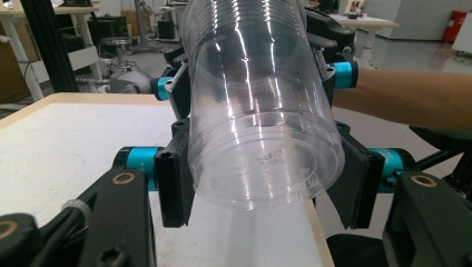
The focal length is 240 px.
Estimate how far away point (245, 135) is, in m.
0.078
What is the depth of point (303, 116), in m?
0.081
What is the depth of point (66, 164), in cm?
34.4
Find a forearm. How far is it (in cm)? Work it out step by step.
Position in the image: (423, 99)
Edge pixels: (402, 122), (404, 72)
Size in the image = sqrt((404 - 402)**2 + (122 - 72)**2) = 50 px
Physical size ~ 6.2 cm
Depth = focal length * physical size / size in the image = 240 * 6.2 / 50 = 29.8 cm
